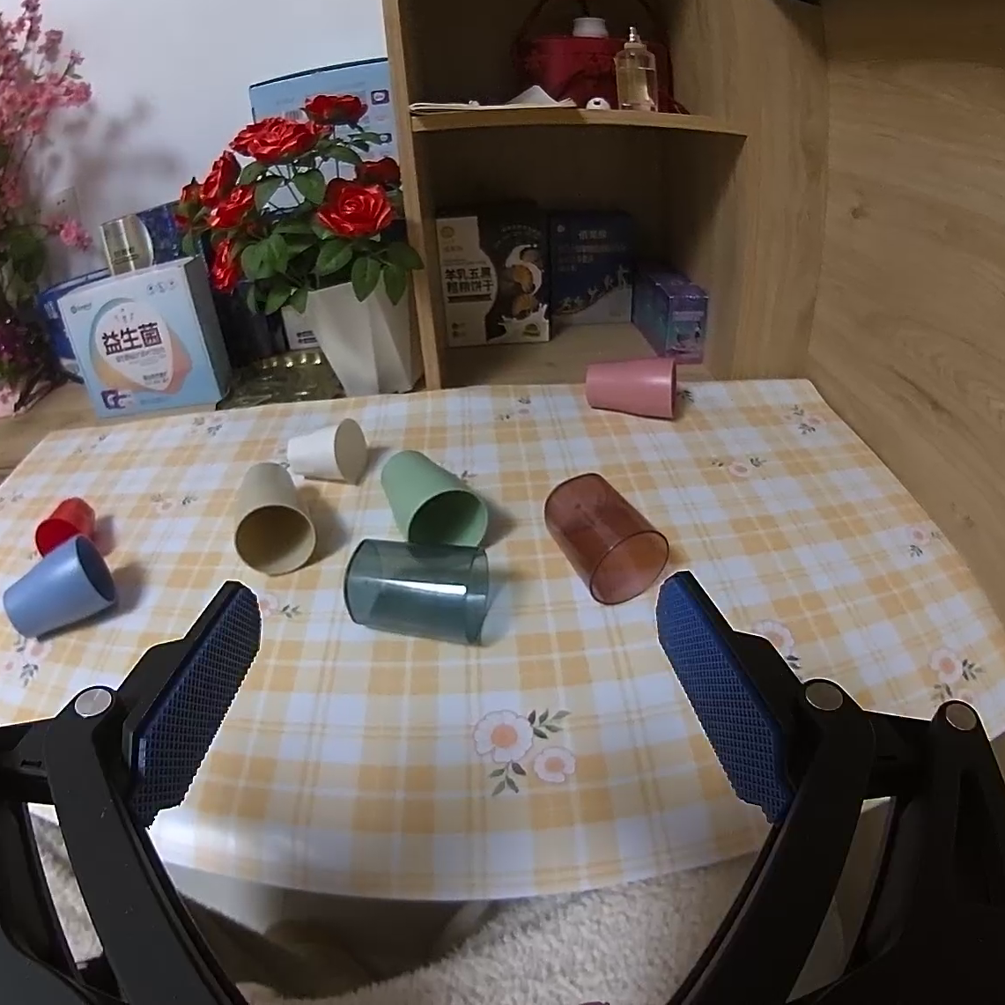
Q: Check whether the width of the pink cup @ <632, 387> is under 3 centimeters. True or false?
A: false
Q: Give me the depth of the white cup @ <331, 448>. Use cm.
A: 53 centimeters
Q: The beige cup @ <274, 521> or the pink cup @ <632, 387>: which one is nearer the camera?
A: the beige cup
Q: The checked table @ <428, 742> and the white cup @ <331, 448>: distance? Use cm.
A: 30 centimeters
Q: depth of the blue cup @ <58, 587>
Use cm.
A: 37 centimeters
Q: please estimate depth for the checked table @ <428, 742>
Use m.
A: 0.31 meters
